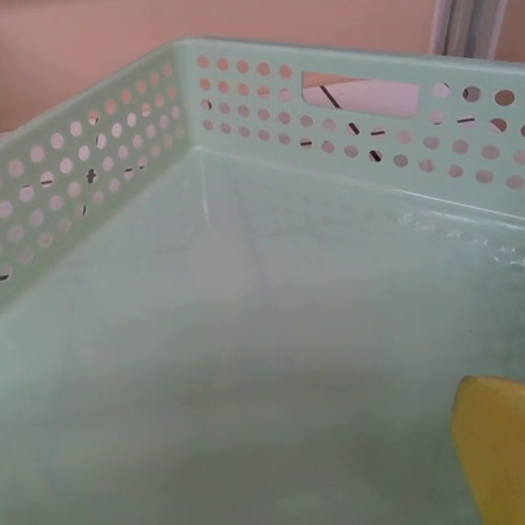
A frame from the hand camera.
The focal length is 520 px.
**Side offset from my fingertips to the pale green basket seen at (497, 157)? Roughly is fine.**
About 16 centimetres right, I think.

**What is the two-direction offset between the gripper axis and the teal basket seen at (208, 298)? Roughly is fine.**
It's 1 centimetre right and 8 centimetres down in the gripper's frame.

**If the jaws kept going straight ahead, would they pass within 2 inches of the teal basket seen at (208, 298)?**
No.

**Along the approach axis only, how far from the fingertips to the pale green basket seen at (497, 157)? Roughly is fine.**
Roughly 18 centimetres.

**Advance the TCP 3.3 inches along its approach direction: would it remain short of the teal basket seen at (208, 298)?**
Yes.

